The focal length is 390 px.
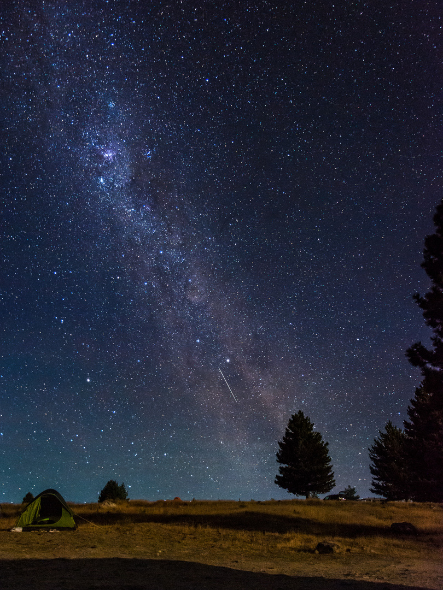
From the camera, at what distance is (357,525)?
1988 centimetres

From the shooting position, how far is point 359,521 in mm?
21594

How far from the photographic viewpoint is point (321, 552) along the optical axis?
472 inches

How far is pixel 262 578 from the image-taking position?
819 centimetres

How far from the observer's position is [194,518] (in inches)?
832

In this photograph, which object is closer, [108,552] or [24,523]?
[108,552]

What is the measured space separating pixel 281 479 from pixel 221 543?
26845 mm

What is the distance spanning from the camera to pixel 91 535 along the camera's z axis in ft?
47.2

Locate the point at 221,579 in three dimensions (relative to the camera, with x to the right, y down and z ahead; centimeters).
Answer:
(-1, 576, 793)

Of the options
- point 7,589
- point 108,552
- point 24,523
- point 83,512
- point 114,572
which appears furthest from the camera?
point 83,512

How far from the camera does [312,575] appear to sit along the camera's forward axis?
8562mm

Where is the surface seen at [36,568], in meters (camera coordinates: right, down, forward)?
(-3.93, 5.83, 8.32)

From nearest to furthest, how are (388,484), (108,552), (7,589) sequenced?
(7,589), (108,552), (388,484)

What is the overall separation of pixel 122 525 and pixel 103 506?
34.9 feet

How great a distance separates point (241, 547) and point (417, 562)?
5.21 m

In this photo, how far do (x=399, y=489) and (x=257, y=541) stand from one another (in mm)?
30769

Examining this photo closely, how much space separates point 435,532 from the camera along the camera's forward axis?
17672mm

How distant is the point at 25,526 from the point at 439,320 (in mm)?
18450

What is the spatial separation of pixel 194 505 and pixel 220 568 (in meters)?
23.1

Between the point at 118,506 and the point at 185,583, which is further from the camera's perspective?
the point at 118,506

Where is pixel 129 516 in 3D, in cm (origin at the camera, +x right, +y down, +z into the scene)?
(-513, 1241, 2192)

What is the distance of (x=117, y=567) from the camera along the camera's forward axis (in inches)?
345

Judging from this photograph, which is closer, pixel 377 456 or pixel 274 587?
pixel 274 587
